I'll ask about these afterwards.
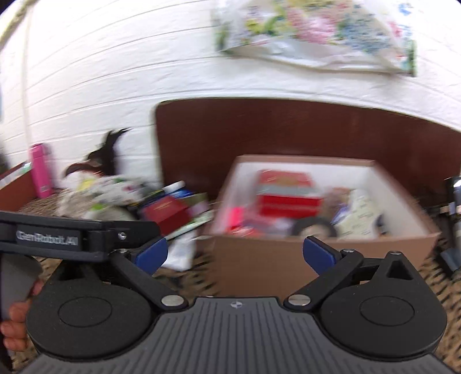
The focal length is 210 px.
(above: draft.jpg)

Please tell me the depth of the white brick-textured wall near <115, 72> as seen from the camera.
Maybe 445 millimetres.
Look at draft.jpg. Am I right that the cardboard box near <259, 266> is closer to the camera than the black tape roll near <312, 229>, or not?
yes
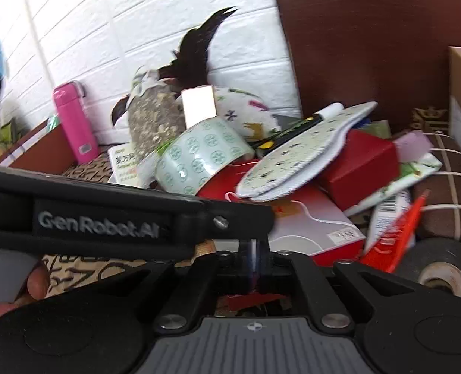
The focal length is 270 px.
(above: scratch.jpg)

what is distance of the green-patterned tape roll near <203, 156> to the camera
234 millimetres, roughly.
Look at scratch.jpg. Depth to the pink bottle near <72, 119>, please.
The camera is 567 millimetres from the pink bottle near <72, 119>.
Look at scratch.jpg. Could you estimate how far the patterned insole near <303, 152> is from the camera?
About 226 millimetres from the camera.
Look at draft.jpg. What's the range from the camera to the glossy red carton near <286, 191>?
That's 346 millimetres.
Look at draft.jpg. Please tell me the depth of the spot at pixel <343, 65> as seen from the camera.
It's about 362 millimetres away.
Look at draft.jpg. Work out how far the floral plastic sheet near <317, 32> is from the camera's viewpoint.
Its depth is about 322 millimetres.
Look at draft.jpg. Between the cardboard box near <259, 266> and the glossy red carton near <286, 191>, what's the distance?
Just about 148 millimetres.
